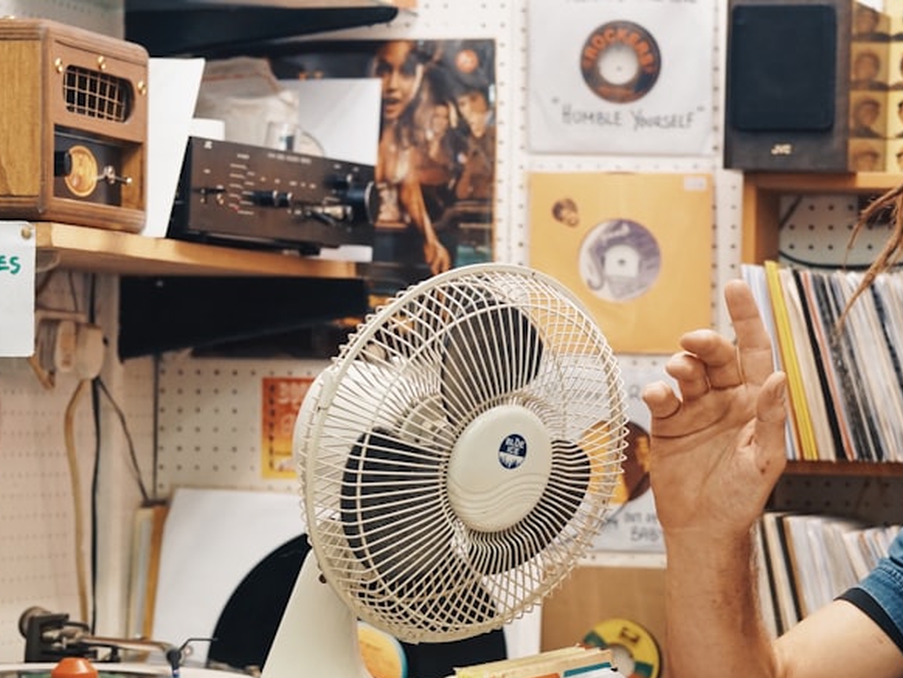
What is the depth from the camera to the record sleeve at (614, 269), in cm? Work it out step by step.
Edges: (528, 263), (714, 263)
Real size across the view ≈ 28.1 cm
Size in the image = 714 - 528 = 186 px
Focal length ≈ 1770 px
Distance from the camera = focal length · real size / size in the image = 1770 · 28.1 / 186 = 267.4 cm
